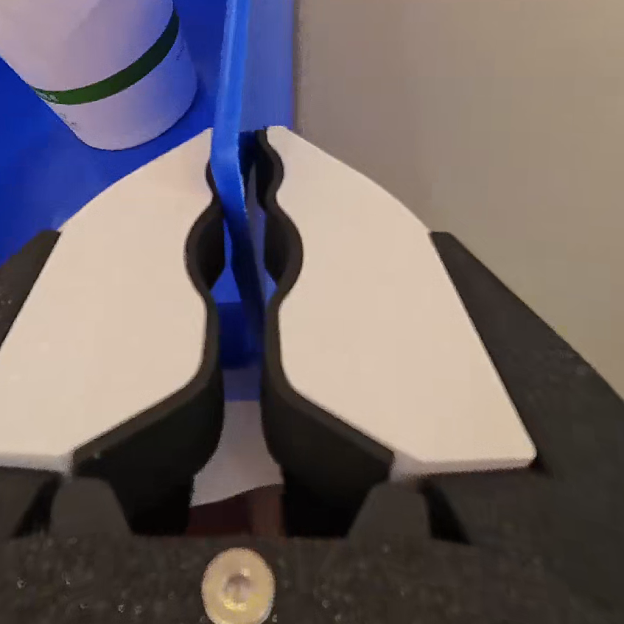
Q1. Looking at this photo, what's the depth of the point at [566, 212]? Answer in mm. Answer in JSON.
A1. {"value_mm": 207}

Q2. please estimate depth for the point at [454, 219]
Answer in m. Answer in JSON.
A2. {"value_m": 0.212}

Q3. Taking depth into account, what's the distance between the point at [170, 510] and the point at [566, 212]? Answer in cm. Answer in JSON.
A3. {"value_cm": 15.5}

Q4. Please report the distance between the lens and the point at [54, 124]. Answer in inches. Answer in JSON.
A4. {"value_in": 10.0}

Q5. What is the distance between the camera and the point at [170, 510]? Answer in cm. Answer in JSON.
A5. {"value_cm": 17.5}

